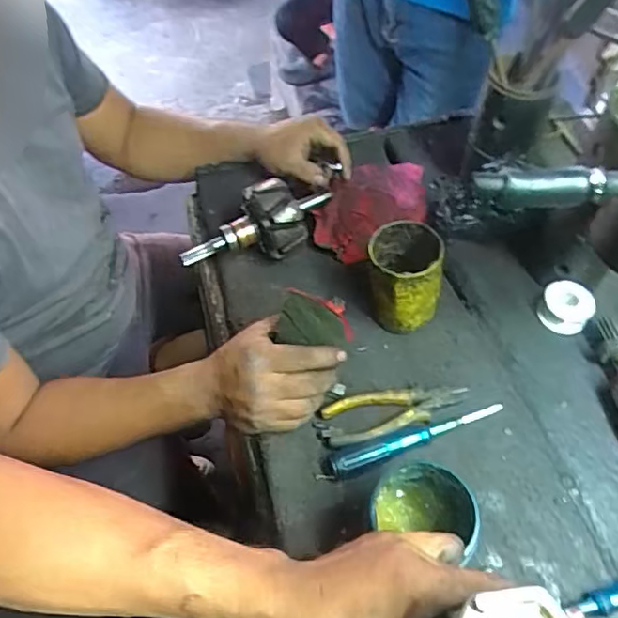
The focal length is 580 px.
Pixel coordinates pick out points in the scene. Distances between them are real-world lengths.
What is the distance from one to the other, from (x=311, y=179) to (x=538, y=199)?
0.340 m

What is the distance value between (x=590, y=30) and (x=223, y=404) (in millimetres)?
533

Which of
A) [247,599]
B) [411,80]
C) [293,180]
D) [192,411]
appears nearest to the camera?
[247,599]

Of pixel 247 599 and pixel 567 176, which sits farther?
pixel 567 176

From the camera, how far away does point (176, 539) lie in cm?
35.9

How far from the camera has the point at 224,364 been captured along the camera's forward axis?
594mm

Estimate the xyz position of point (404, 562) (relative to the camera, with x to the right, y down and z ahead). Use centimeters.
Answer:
(5.7, 15.2, 34.8)

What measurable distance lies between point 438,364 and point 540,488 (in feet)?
0.527

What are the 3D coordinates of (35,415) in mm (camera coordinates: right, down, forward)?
(-289, 112, 609)

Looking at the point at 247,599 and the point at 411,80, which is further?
the point at 411,80

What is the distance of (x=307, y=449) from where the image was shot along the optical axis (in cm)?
59.5

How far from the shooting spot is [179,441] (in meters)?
1.434

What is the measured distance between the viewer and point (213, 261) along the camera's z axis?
73.9 centimetres

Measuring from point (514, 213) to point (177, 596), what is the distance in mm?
543

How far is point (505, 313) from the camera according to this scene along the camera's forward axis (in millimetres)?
679

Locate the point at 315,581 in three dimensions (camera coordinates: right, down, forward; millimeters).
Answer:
(4, 167, 353)

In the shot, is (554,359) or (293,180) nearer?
(554,359)

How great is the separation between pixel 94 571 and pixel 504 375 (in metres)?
0.456

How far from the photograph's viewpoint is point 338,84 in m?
2.671

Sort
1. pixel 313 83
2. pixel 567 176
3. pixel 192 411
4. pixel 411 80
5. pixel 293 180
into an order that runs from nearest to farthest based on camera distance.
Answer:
1. pixel 567 176
2. pixel 192 411
3. pixel 293 180
4. pixel 411 80
5. pixel 313 83

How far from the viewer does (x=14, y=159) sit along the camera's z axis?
0.642m

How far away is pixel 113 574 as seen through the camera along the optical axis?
345 mm

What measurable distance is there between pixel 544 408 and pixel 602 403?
0.193 ft
